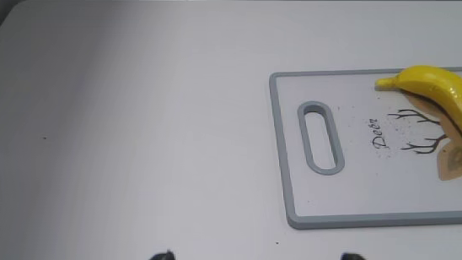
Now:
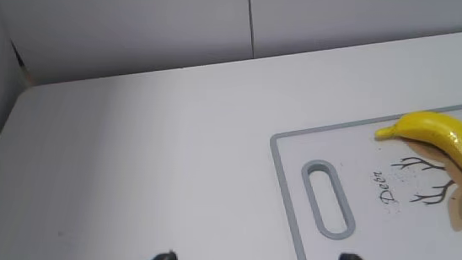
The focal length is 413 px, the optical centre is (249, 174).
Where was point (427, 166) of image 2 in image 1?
[423, 119]
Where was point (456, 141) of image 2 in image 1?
[455, 96]
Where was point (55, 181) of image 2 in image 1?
[45, 89]
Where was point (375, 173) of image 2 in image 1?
[371, 120]
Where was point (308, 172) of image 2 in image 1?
[304, 112]
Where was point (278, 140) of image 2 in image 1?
[278, 79]
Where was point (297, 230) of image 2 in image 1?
[286, 163]
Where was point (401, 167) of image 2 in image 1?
[397, 117]
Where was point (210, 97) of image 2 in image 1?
[213, 30]
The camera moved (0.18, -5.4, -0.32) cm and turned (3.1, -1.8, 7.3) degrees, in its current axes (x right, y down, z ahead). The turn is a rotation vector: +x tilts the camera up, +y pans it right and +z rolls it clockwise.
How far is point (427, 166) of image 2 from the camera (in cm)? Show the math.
In image 1: (423, 119)
Lens distortion: small
Without the rotation = (423, 119) rotated by (-3.1, 1.8, -7.3) degrees = (430, 118)
Shift in y = 118 - 166 = -48 px
Pixels from centre = 118 - 174 = -56 px
Depth = (focal length * move down - pixels from centre * move ahead) / shift = (413 * (-5.4) - (-56) * (-0.32)) / (-48) = (-2230.2 - 17.92) / (-48) = -2248.12 / (-48) = 46.8 cm
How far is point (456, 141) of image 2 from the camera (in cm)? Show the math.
In image 1: (455, 96)
Lens distortion: small
Without the rotation = (455, 96) rotated by (-3.1, 1.8, -7.3) degrees = (459, 91)
Shift in y = 91 - 141 = -50 px
Pixels from centre = 91 - 174 = -83 px
Depth = (focal length * move down - pixels from centre * move ahead) / shift = (413 * (-5.4) - (-83) * (-0.32)) / (-50) = (-2230.2 - 26.56) / (-50) = -2256.76 / (-50) = 45.1 cm
